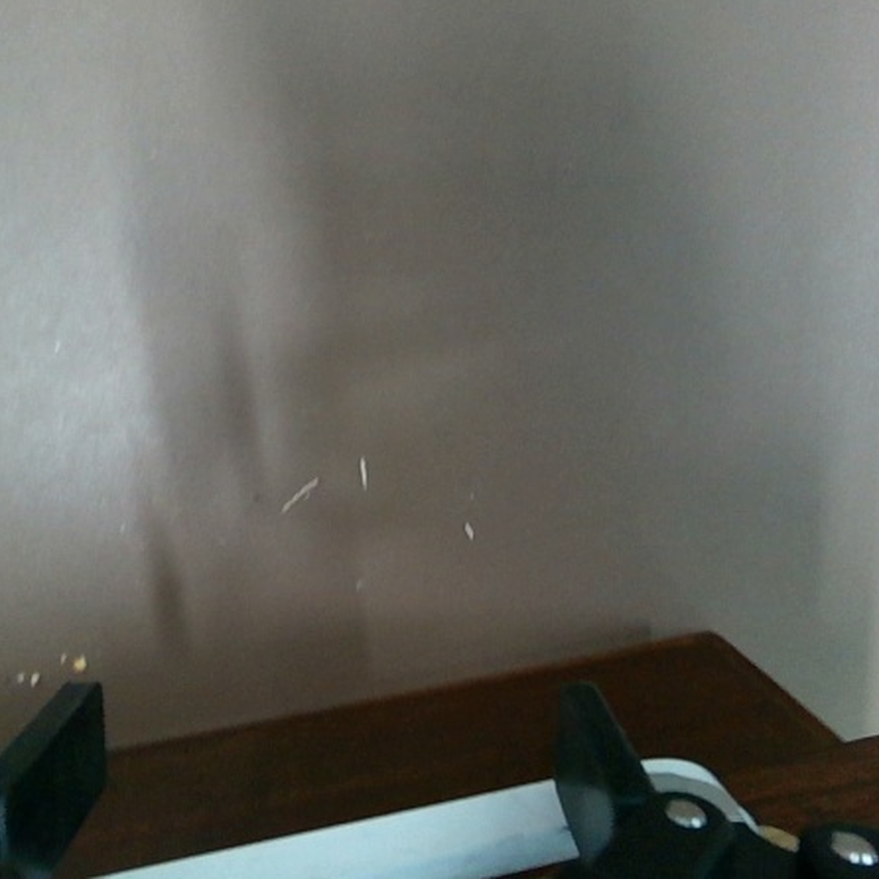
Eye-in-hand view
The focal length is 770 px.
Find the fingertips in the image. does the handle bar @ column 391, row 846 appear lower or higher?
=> lower
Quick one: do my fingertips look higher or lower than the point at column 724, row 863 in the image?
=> higher
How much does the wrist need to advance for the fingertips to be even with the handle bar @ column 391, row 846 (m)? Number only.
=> 0.015
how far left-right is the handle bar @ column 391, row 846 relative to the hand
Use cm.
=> right: 1.4
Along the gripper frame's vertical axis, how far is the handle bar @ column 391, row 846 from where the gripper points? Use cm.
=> down: 4.4
